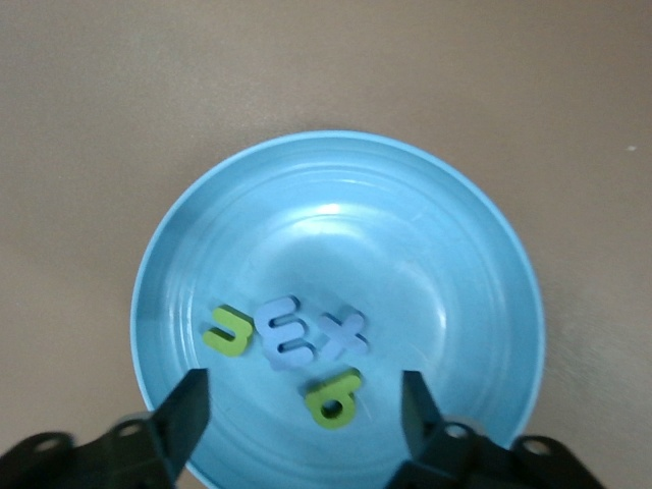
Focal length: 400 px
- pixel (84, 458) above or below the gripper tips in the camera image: Below.
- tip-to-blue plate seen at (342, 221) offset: Right: 0.017 meters, then up: 0.073 meters, then forward: 0.045 meters.
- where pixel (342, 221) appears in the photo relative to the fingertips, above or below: Above.
